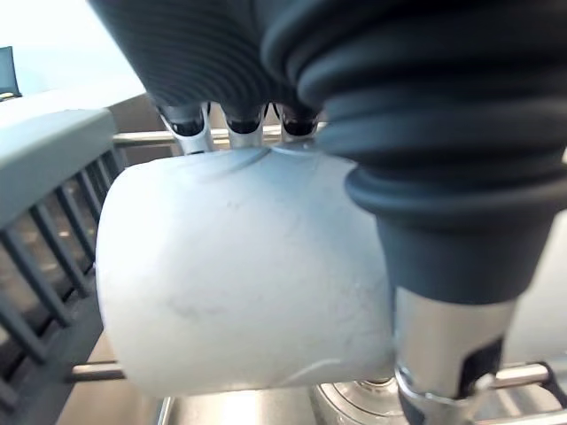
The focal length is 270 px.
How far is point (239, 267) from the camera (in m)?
0.079
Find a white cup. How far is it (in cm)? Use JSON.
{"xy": [239, 275], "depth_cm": 7.9}
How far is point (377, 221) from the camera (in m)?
0.064
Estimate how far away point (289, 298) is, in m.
0.079
